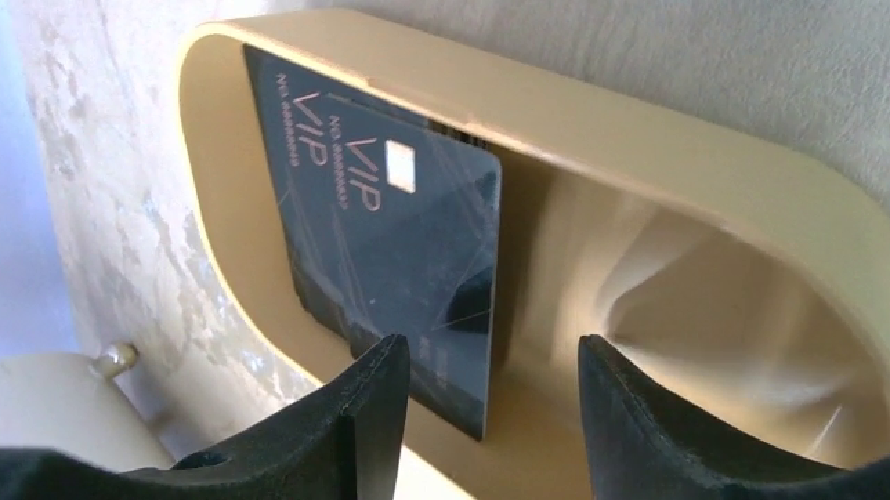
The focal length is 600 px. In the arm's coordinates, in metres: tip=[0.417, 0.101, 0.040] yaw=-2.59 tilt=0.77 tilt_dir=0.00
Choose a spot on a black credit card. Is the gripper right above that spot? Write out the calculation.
Black credit card: at (383, 180)
Going straight down, the gripper lands at: (492, 347)
Offset right in the image ≈ -0.026 m
Offset up in the image ≈ 0.040 m
Image right, in the arm's axes = (cos(yaw), sin(yaw)) = (cos(-2.59), sin(-2.59)) = (-0.852, -0.524)
Image up, in the arm's axes = (-sin(yaw), cos(yaw)) = (0.524, -0.852)
Move = offset right × image right + offset up × image up = -0.026 × (-0.852, -0.524) + 0.040 × (0.524, -0.852) = (0.043, -0.020) m
Goal = tip + move = (0.417, 0.101) + (0.043, -0.020) = (0.460, 0.081) m
Length of the move = √(0.043² + (-0.020)²) = 0.047 m
Lined up (within 0.02 m)? 0.047 ≥ 0.02, so no
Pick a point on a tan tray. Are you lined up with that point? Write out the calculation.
Tan tray: at (697, 247)
Going straight down, the gripper lands at: (492, 347)
Offset right in the image ≈ 0.039 m
Offset up in the image ≈ 0.031 m
Image right, in the arm's axes = (cos(yaw), sin(yaw)) = (cos(-2.59), sin(-2.59)) = (-0.852, -0.524)
Image up, in the arm's axes = (-sin(yaw), cos(yaw)) = (0.524, -0.852)
Move = offset right × image right + offset up × image up = 0.039 × (-0.852, -0.524) + 0.031 × (0.524, -0.852) = (-0.017, -0.047) m
Goal = tip + move = (0.417, 0.101) + (-0.017, -0.047) = (0.400, 0.054) m
Length of the move = √((-0.017)² + (-0.047)²) = 0.050 m
Lined up (within 0.02 m)? 0.050 ≥ 0.02, so no
